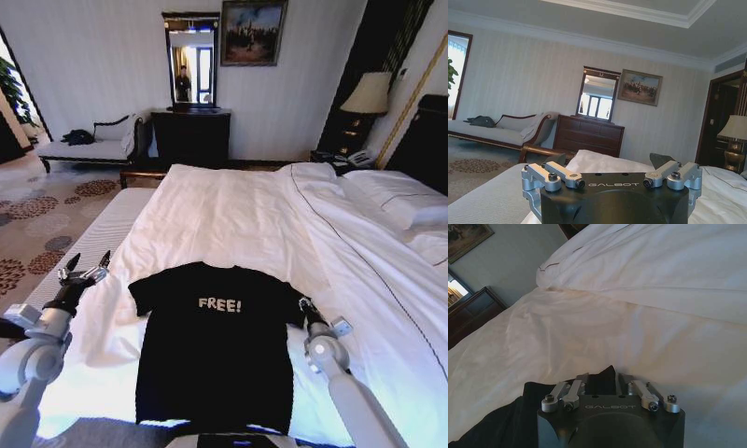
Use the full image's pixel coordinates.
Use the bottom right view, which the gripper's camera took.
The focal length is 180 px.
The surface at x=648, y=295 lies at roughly 10.4 in from the camera.
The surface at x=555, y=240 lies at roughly 123.8 in from the camera.
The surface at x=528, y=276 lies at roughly 123.0 in from the camera.
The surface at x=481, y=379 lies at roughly 18.3 in from the camera.
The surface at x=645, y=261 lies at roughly 10.4 in from the camera.
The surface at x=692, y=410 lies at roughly 5.5 in from the camera.
